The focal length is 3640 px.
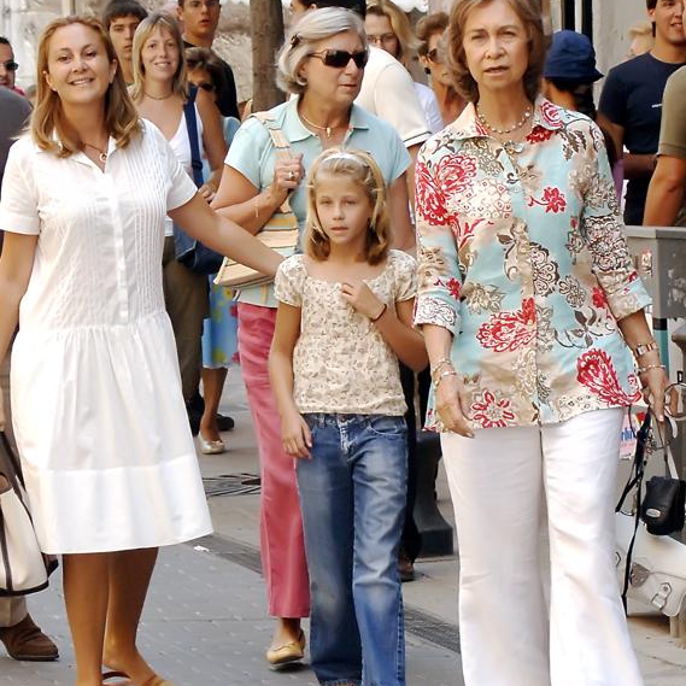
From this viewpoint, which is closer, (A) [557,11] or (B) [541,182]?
(B) [541,182]

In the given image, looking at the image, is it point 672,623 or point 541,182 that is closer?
point 541,182

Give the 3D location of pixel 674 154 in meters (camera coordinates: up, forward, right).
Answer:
(0.69, 13.26, 1.21)

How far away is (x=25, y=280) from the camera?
1008 cm

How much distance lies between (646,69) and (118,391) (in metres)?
6.71

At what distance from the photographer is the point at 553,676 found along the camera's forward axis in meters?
9.03

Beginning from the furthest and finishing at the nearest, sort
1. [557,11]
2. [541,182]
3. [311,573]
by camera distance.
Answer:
[557,11], [311,573], [541,182]

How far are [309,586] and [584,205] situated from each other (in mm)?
2426

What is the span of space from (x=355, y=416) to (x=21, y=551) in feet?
3.34

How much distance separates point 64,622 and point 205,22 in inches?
377

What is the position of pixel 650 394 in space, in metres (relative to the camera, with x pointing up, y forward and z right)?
(-0.13, 9.19, 0.78)

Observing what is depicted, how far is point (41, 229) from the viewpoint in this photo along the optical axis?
10007mm

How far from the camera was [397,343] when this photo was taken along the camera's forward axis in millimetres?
10274

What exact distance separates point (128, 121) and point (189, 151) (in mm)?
7629

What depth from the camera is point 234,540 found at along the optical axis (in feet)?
50.0

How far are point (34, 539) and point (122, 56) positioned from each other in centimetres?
1121

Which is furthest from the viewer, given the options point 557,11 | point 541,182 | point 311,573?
point 557,11

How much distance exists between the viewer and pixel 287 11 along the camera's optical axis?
32.4 metres

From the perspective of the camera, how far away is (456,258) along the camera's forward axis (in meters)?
9.06

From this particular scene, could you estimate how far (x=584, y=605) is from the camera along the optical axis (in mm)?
8927

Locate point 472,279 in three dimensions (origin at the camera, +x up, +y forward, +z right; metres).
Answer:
(0.16, 9.00, 0.32)

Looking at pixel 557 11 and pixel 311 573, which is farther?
pixel 557 11

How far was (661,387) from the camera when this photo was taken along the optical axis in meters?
9.16
